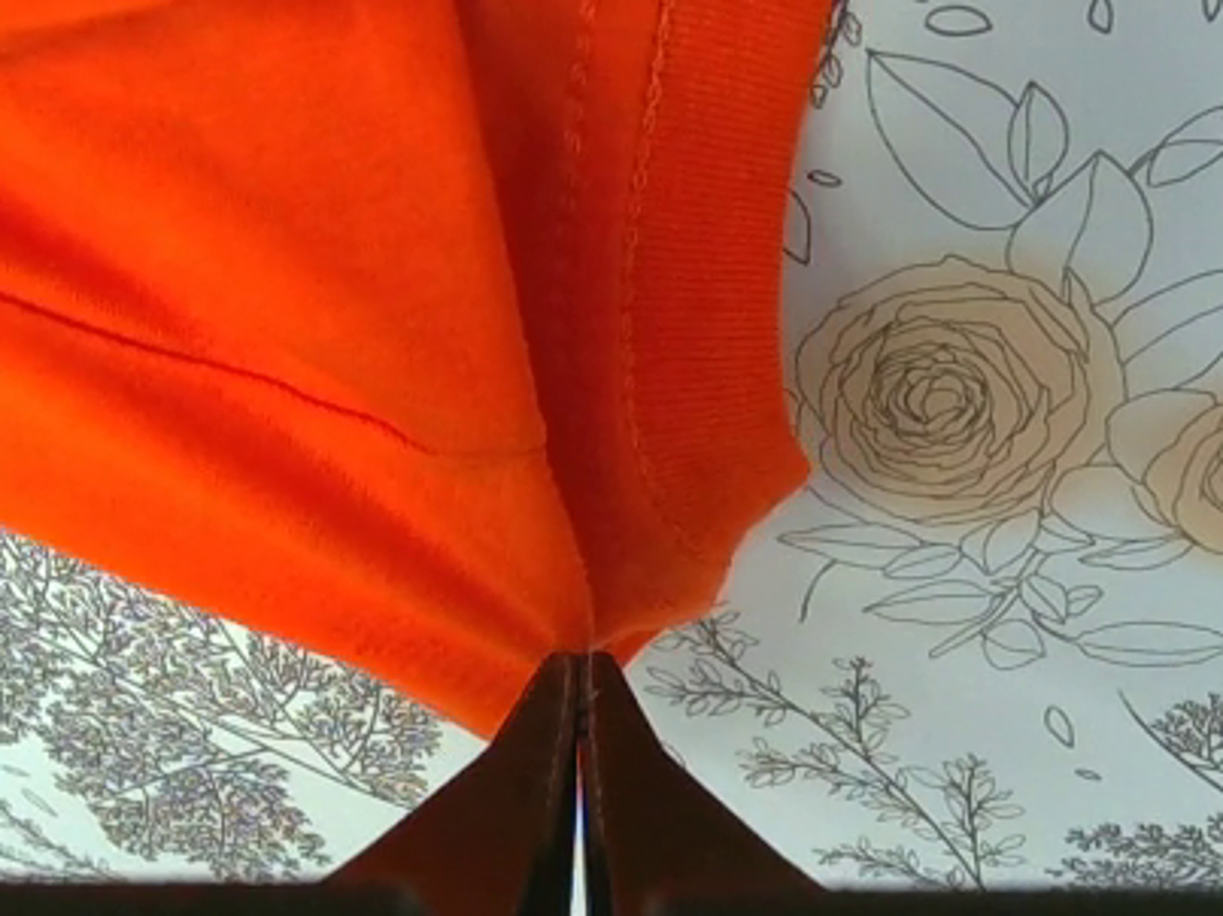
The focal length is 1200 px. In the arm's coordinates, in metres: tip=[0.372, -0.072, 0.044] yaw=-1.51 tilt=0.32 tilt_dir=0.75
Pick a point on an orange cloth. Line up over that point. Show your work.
Orange cloth: at (247, 183)
Spot straight below the gripper: (598, 616)
Offset right in the picture ~ -0.039 m
Offset up in the picture ~ 0.056 m
Picture right, in the arm's axes = (cos(yaw), sin(yaw)) = (cos(-1.51), sin(-1.51)) = (0.061, -0.998)
Picture up, in the arm's axes = (-sin(yaw), cos(yaw)) = (0.998, 0.061)
Move = offset right * picture right + offset up * picture up = -0.039 * (0.061, -0.998) + 0.056 * (0.998, 0.061) = (0.054, 0.042) m
New position = tip + move = (0.372, -0.072) + (0.054, 0.042) = (0.426, -0.030) m
Distance to move = sqrt(0.054**2 + 0.042**2) = 0.068 m
Lined up before the move (within 0.02 m)? 0.068 >= 0.02, so no
